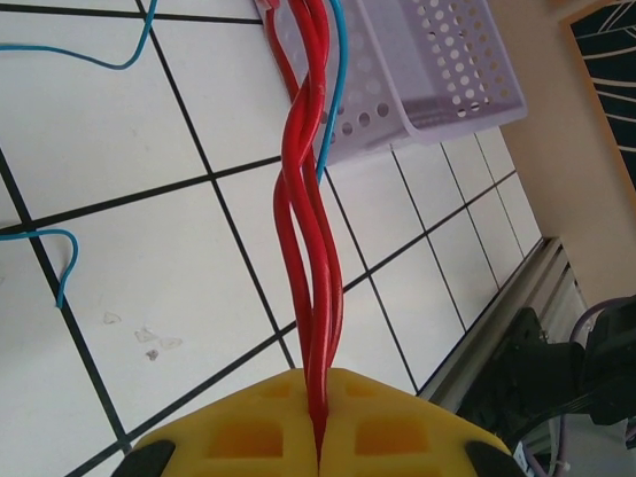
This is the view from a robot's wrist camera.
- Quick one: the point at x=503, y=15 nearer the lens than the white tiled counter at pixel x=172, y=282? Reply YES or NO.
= NO
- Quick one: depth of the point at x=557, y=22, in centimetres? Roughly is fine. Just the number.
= 60
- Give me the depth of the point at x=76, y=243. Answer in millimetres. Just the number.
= 198
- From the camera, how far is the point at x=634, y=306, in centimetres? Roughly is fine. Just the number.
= 38
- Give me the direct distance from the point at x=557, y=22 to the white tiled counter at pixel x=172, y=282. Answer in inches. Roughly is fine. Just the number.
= 25
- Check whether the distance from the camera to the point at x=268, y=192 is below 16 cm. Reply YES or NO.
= NO
